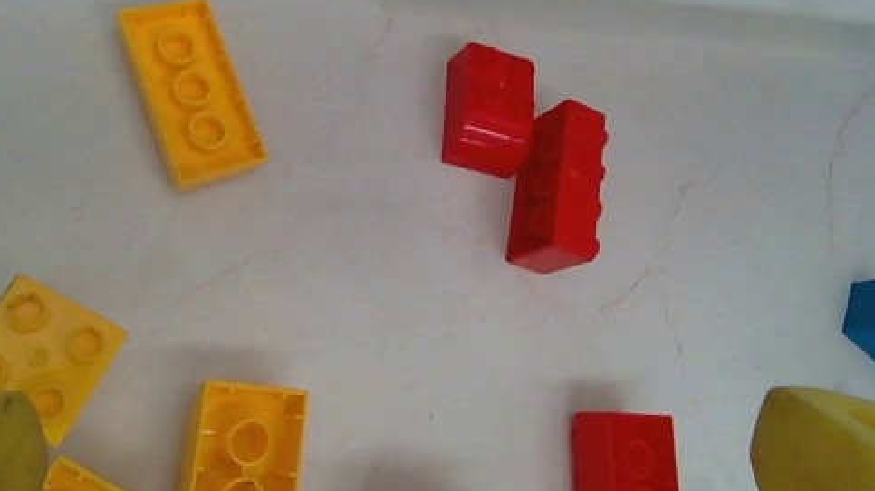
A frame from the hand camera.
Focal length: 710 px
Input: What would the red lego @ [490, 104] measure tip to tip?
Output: 50 millimetres.
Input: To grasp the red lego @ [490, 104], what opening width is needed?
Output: 35 millimetres.
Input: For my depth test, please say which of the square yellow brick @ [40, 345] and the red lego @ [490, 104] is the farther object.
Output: The red lego.
